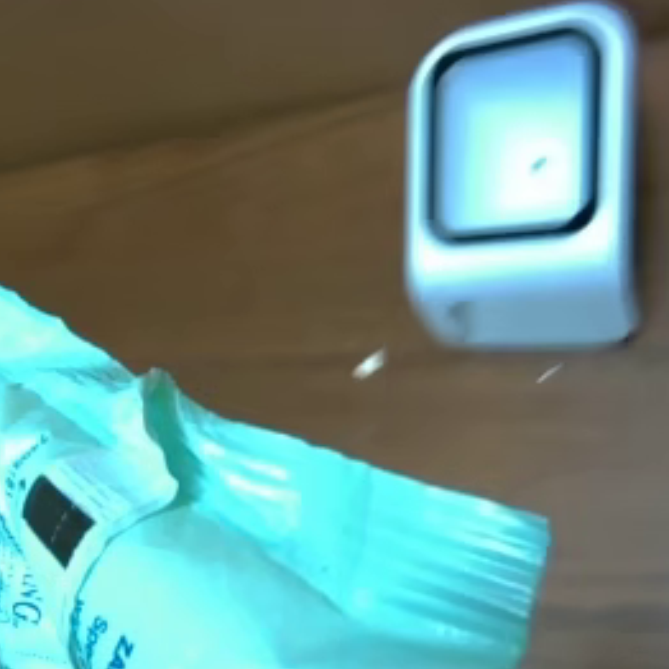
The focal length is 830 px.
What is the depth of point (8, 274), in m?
0.634
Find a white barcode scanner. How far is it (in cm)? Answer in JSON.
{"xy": [522, 85], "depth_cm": 33.5}
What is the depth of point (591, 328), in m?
0.354
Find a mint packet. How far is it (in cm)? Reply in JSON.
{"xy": [256, 601], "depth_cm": 8.0}
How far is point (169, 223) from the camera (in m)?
0.550
